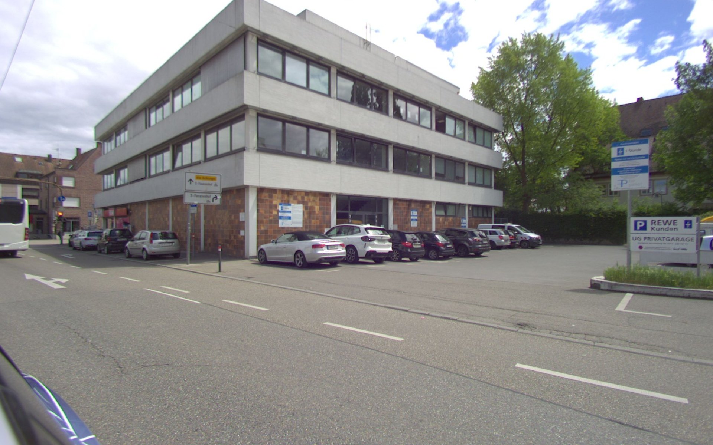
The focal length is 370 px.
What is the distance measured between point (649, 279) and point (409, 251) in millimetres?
10004

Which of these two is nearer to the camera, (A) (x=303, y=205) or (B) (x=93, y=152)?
(A) (x=303, y=205)

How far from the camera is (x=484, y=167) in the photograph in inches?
1382

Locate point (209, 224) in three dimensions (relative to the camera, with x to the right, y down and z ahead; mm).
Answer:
(-7944, 150, 20764)

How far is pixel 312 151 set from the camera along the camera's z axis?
20399 millimetres

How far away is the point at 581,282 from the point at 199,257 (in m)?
17.7

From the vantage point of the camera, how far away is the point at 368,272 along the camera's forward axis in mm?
12542

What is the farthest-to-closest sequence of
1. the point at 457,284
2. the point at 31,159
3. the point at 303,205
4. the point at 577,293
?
the point at 31,159, the point at 303,205, the point at 457,284, the point at 577,293

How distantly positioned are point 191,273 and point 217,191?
4.16 m

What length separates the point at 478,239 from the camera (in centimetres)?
2103

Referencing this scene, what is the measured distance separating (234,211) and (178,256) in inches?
146

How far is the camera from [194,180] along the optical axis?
1563cm

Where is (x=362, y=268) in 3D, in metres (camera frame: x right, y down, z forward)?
(0.46, 1.73, 13.95)

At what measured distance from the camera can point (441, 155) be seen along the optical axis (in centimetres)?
2955

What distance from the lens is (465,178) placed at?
32557mm

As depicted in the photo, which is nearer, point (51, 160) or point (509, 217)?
point (509, 217)

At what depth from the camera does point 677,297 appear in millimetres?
7689

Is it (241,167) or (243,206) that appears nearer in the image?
(241,167)

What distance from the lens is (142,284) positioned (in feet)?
34.0

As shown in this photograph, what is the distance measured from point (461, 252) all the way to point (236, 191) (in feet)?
42.3

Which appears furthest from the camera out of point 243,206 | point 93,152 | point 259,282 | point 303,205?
point 93,152

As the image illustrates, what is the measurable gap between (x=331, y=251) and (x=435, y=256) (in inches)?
327

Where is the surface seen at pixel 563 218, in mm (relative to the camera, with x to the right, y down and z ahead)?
(20365, -260, 35512)
